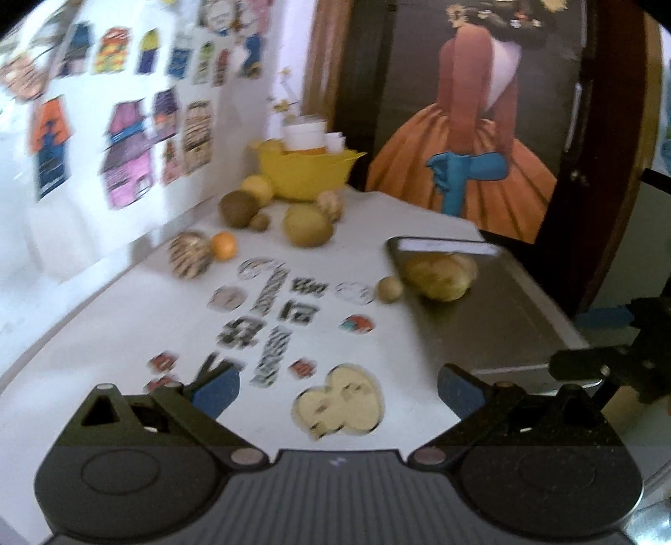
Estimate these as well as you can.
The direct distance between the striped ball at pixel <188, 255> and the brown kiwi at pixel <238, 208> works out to 15.4cm.
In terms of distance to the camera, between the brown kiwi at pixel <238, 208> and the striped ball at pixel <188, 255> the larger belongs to the brown kiwi.
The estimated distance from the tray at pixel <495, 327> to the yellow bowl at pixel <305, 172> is 37.9cm.
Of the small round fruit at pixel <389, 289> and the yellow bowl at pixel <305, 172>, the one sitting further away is the yellow bowl.
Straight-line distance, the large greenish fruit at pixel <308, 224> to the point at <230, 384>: 29.2cm.
